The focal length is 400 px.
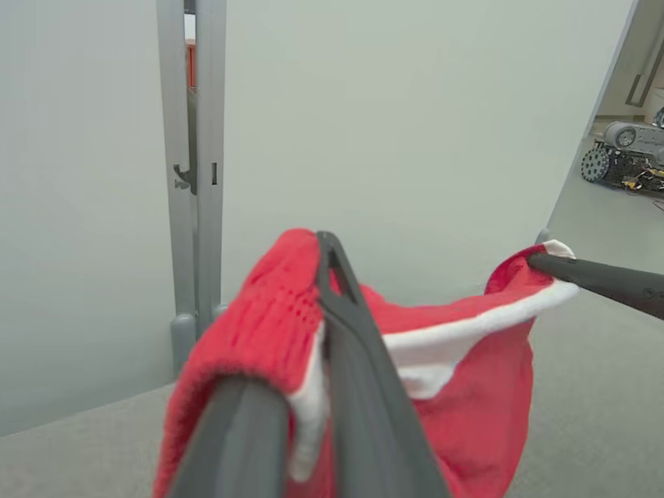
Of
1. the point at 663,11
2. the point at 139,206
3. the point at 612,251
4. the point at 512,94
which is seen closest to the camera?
the point at 139,206

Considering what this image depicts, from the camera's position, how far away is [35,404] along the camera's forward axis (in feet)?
1.893

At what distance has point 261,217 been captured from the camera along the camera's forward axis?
64.2 cm

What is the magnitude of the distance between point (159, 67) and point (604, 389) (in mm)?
636

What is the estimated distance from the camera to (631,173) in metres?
2.307

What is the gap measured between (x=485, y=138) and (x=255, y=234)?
0.522m

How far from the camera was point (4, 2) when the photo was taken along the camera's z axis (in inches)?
13.66

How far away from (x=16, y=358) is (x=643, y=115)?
4.465m

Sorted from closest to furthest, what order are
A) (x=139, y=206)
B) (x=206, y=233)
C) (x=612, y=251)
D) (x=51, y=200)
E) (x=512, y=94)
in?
1. (x=51, y=200)
2. (x=139, y=206)
3. (x=206, y=233)
4. (x=512, y=94)
5. (x=612, y=251)

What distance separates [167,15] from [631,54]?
4181 mm

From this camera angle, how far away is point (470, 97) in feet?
2.495

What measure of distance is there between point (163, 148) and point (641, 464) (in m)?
0.617

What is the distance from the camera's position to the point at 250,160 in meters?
0.585

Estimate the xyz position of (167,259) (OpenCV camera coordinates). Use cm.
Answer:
(-24.9, 1.6, 58.6)

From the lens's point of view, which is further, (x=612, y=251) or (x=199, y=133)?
(x=612, y=251)

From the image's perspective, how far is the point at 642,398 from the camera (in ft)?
1.525

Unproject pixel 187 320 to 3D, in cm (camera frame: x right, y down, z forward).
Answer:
(-24.2, 12.0, 65.4)

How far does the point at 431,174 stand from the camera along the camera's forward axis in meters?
0.806

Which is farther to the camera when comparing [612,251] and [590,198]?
[590,198]

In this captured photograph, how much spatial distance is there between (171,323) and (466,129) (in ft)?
2.159

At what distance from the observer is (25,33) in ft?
1.211

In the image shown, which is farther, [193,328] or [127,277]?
[193,328]

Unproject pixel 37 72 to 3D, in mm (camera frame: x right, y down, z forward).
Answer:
(-322, -193, 390)
